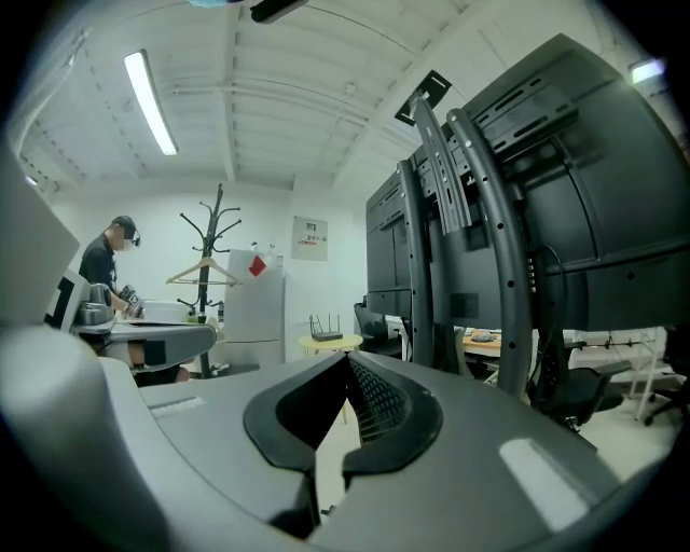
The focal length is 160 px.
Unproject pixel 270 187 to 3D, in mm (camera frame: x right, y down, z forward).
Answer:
(-1113, -1243, 2042)

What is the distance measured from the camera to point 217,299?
1.584 m

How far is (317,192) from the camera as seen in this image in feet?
7.125

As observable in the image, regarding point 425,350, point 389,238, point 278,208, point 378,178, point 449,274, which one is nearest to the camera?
point 425,350

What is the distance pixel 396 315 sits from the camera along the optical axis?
0.581 metres

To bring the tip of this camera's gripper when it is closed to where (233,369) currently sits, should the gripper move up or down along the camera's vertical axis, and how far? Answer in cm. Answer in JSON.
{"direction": "down", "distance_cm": 72.1}

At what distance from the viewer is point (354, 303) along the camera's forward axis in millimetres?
2159

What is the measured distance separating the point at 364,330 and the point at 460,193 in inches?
80.43

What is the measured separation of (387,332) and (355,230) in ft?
5.116

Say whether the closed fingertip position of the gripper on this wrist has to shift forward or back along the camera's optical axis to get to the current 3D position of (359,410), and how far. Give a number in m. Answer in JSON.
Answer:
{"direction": "back", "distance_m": 0.020}

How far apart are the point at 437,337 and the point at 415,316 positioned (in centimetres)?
81.0

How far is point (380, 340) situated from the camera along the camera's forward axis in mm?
2108

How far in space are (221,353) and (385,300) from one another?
1.427 metres

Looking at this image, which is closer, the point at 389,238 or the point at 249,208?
the point at 389,238

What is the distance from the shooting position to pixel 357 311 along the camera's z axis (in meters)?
2.163

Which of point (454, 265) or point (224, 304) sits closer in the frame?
point (454, 265)

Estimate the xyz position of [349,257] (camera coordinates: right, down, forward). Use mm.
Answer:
(31, -227, 2227)

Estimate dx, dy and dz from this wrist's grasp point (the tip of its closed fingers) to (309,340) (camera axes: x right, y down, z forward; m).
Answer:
(-0.317, 0.522, 1.214)

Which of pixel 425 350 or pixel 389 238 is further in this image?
pixel 389 238

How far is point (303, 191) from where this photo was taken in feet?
6.876

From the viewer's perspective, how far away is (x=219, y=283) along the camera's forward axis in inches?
31.11

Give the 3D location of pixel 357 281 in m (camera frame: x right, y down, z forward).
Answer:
(0.136, 0.117, 2.227)

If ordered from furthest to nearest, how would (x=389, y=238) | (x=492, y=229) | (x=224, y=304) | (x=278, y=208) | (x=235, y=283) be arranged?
(x=278, y=208), (x=224, y=304), (x=235, y=283), (x=389, y=238), (x=492, y=229)

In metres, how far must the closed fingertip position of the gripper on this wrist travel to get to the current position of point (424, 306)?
0.298

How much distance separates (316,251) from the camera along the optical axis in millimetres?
2035

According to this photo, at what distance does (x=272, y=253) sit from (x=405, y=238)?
131.1cm

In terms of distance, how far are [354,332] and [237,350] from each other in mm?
1400
